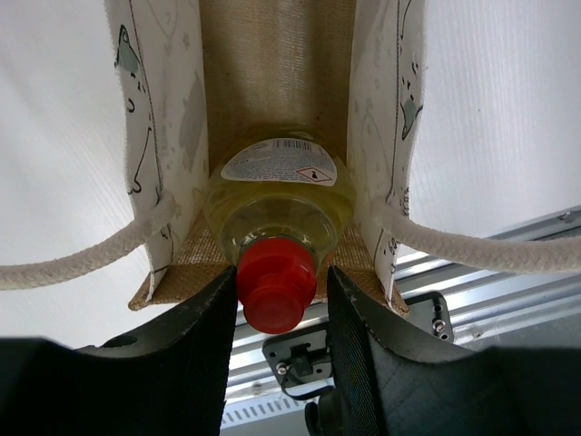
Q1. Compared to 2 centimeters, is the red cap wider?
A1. Yes.

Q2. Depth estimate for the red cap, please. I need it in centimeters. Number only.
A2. 13.3

